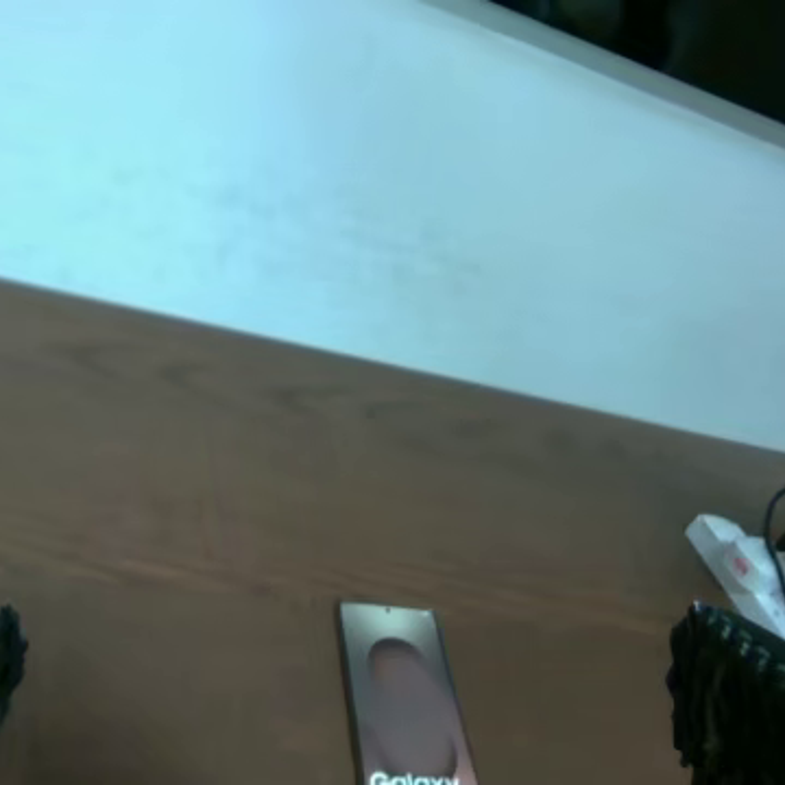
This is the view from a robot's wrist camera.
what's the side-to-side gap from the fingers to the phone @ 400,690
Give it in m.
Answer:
0.036 m right
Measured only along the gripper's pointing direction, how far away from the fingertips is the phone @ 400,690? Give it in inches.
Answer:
10.3 in
